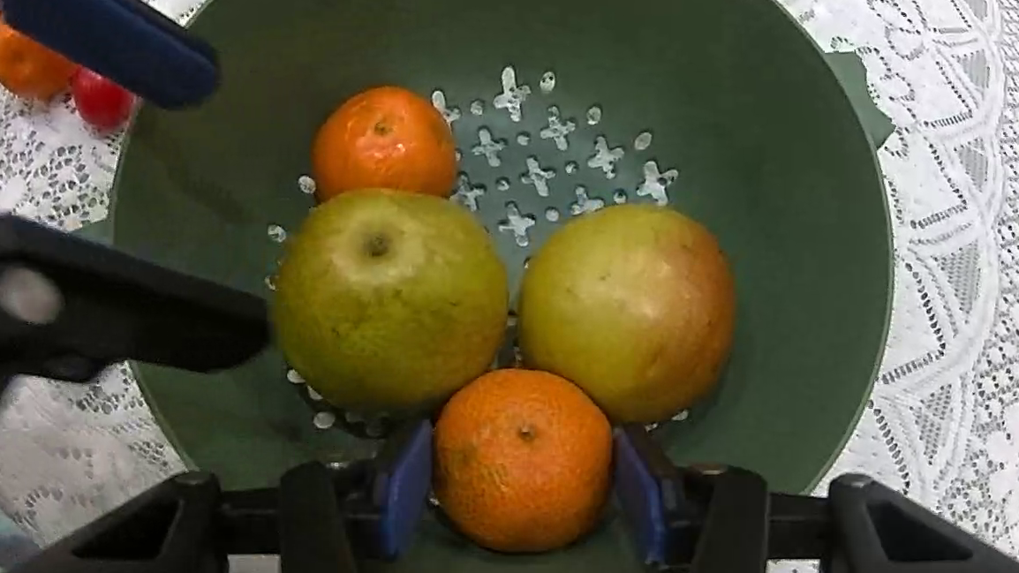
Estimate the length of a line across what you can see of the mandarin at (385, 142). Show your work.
Real span ≈ 4.6 cm
Edge pixels: (311, 145), (454, 141)
Span in the image = √((454 − 311)² + (145 − 141)²) = 143 px
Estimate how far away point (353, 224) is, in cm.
15.3
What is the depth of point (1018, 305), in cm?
25.8
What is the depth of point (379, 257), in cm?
15.0
